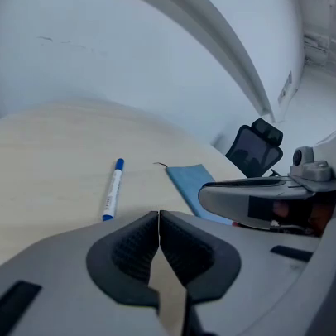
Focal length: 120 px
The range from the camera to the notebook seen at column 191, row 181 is 14 inches.
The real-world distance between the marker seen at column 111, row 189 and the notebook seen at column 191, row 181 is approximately 9 inches.
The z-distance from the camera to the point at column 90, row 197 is 8 inches.
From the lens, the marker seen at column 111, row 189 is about 8 inches away.
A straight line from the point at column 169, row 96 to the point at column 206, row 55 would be 16 inches long.
